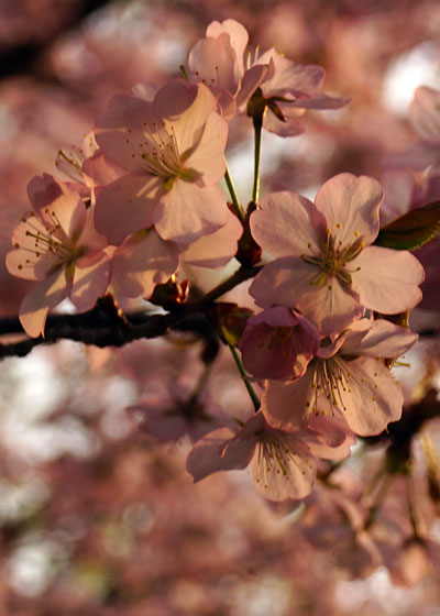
What depth does the camera see the blossom cluster at (195, 224) at? Answer in a sentence.
The blossom cluster at (195, 224) sits 0.178 m from the camera.

For this image, is the flower petal at (287, 226) less than 0.086 m away from the camera? (yes/no)
no

Depth of the blossom facing camera at (331, 256) from the viewer? Answer in a sentence.
The estimated depth of the blossom facing camera at (331, 256) from the camera is 0.182 m.

